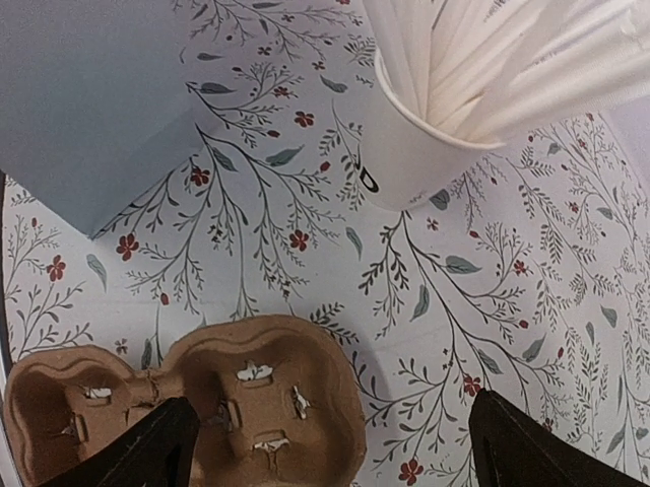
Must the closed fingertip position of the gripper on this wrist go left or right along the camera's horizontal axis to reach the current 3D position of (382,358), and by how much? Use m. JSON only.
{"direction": "right", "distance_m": 0.036}

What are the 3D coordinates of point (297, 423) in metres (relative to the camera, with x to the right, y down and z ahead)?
(-0.018, 0.114, 0.195)

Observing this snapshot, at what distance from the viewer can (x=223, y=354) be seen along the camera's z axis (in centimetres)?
17.2

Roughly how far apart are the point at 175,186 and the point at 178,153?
0.024 m

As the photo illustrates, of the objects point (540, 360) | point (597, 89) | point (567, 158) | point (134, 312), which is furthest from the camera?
point (567, 158)

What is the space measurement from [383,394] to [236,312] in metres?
0.110

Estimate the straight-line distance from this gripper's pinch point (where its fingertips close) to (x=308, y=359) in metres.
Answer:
0.094

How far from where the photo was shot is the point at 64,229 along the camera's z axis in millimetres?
211

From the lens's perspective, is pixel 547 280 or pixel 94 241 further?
pixel 547 280

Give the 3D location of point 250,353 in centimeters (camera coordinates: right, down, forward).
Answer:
(-4.0, 5.9, 17.4)

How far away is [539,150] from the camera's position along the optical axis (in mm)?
308

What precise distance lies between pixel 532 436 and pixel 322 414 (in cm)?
13.8

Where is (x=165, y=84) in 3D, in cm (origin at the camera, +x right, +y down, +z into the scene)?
(-9.0, -8.7, 16.6)

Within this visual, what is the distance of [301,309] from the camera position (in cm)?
22.2

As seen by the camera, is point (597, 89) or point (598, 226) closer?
point (597, 89)

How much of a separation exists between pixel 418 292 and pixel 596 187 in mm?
273

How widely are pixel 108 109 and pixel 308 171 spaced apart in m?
0.148

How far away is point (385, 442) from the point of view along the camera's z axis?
20.0 cm

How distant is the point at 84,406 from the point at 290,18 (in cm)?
39.3

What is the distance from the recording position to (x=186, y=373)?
0.168 metres

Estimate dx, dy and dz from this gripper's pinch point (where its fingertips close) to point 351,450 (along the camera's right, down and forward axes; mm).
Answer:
(12, 56, 63)

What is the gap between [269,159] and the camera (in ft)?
0.832

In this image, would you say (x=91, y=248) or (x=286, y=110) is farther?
(x=286, y=110)

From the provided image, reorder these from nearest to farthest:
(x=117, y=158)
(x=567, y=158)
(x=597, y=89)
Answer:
1. (x=597, y=89)
2. (x=117, y=158)
3. (x=567, y=158)

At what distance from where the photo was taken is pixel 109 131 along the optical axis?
16.1 cm

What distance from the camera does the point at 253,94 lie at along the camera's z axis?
0.893 ft

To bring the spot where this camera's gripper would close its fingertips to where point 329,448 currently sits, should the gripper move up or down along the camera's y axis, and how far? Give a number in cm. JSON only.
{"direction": "down", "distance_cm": 6.3}
